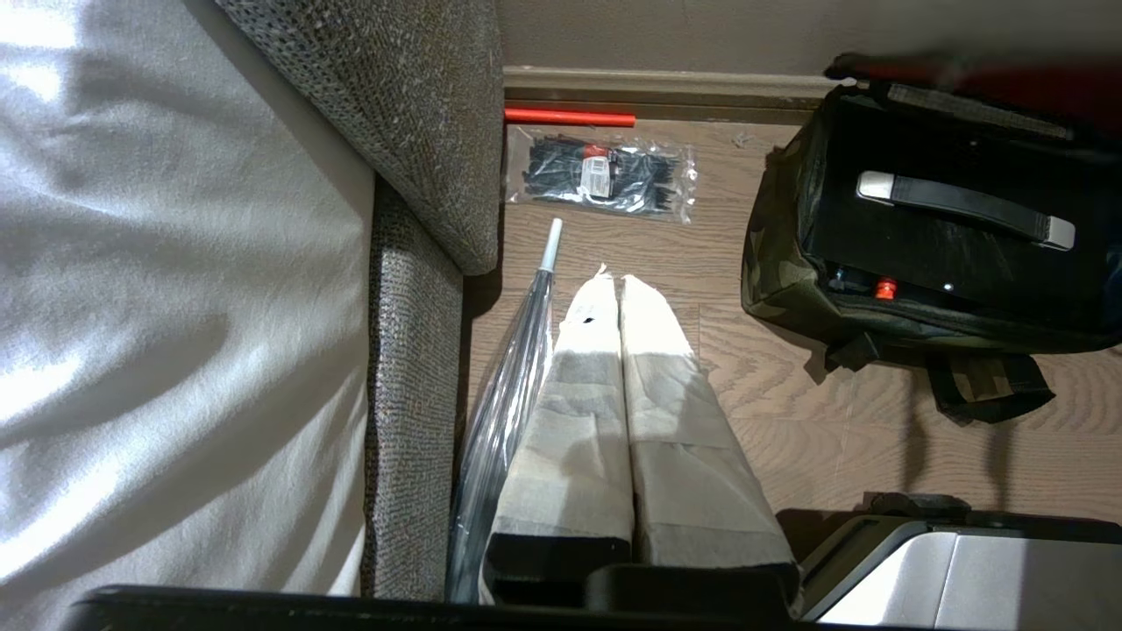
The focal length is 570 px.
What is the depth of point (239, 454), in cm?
20.5
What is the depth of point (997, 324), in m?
0.506
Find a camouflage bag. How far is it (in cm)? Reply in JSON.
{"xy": [793, 272], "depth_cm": 53.6}
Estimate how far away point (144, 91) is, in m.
0.159
